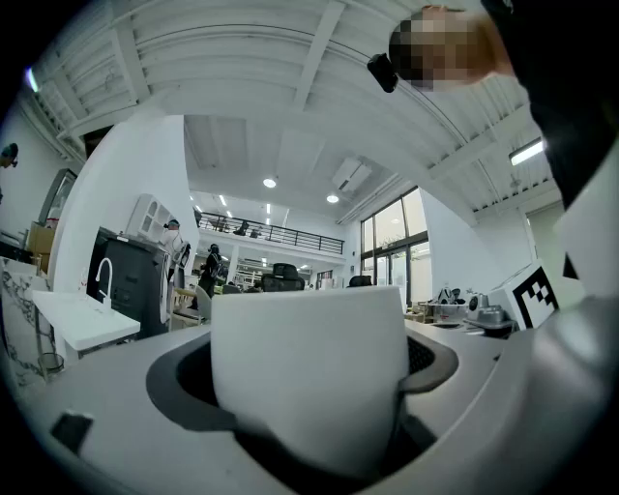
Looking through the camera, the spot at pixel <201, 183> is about 5741 mm away.
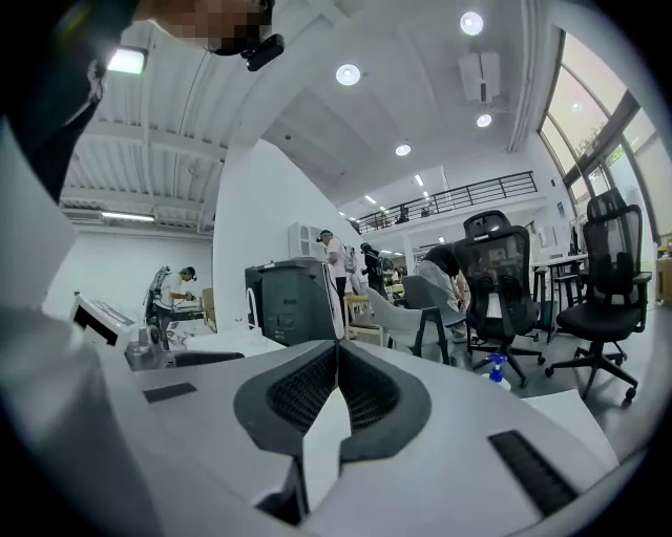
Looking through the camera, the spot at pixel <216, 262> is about 1155 mm away.
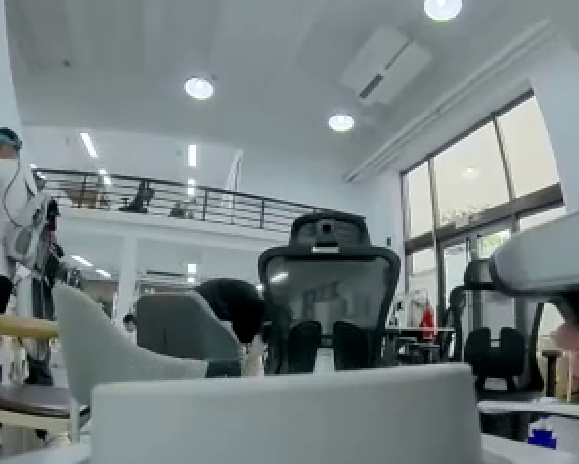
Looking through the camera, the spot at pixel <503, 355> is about 1166 mm away.
